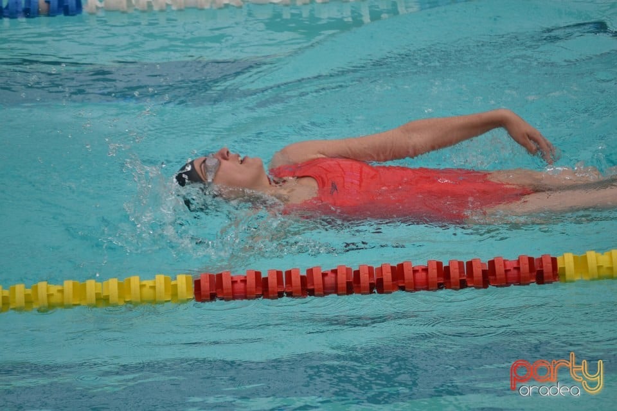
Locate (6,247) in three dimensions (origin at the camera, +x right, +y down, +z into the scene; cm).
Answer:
(-151, 21, 695)

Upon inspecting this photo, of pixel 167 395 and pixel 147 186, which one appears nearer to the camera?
pixel 167 395

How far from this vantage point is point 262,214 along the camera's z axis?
20.5 feet

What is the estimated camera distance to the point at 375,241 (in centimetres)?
644

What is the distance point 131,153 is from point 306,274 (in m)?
3.31

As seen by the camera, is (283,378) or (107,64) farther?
(107,64)

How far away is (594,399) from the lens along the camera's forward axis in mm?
4320

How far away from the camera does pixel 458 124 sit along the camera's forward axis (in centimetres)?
662

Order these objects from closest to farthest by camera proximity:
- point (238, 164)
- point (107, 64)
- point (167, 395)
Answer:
point (167, 395) → point (238, 164) → point (107, 64)

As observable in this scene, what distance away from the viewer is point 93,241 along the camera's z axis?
7055 mm

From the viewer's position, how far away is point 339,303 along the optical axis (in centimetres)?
568

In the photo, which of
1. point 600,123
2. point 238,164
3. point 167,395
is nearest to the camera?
point 167,395

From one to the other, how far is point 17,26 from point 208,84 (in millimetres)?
2702

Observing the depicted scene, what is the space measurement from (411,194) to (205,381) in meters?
1.69

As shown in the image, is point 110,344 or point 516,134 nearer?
point 110,344

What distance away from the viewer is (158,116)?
9.47 meters

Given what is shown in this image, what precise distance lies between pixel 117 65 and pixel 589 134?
4.18 m

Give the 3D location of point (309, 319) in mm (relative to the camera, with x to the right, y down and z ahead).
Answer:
(4, 459, 5566)

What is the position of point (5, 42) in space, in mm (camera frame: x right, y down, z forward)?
(-2521, -1361, 11516)

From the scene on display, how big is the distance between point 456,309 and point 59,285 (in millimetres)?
1696

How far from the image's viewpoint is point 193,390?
4816 millimetres

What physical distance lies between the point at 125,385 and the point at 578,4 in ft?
24.8

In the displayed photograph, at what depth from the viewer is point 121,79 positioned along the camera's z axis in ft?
34.2
